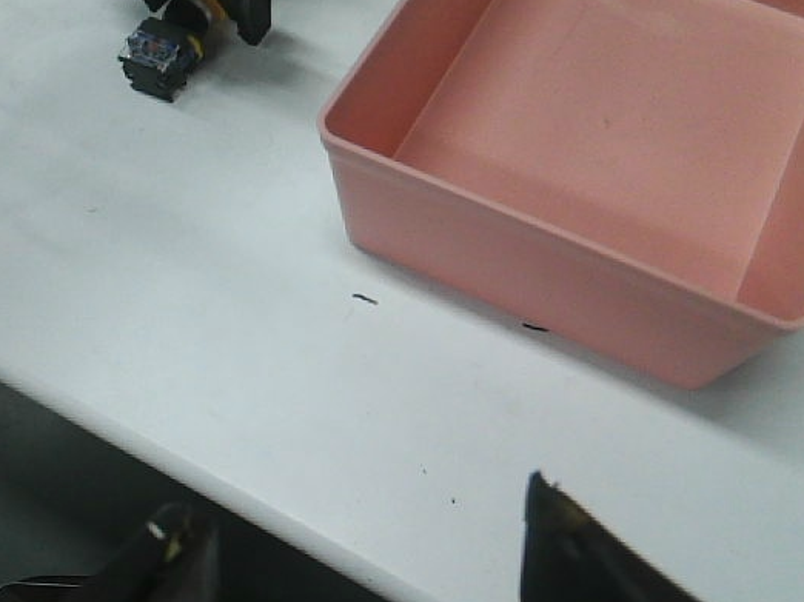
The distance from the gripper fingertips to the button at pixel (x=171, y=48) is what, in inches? Approx. 17.6 inches
